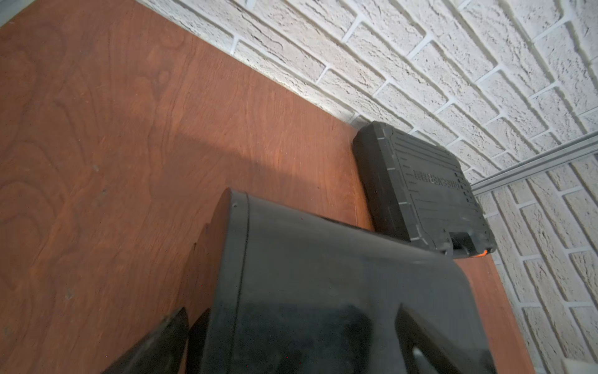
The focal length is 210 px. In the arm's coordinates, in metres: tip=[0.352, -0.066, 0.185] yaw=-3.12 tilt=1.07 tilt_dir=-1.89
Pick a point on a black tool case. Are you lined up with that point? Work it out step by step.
Black tool case: at (424, 208)
Where the gripper would land if lowered straight down: (294, 311)
Gap right in the picture ≈ 0.339 m
Gap up in the picture ≈ 0.165 m
Picture right, in the arm's axes = (cos(yaw), sin(yaw)) = (cos(-3.12), sin(-3.12)) = (-1.000, -0.022)
Picture up, in the arm's axes = (-sin(yaw), cos(yaw)) = (0.022, -1.000)
Move = gap right × picture right + gap up × picture up = 0.339 × (-1.000, -0.022) + 0.165 × (0.022, -1.000) = (-0.335, -0.172) m
Goal = tip + move = (0.352, -0.066) + (-0.335, -0.172) = (0.017, -0.238) m
Length of the move = √((-0.335)² + (-0.172)²) = 0.377 m
Lined up (within 0.02 m)? 0.377 ≥ 0.02, so no
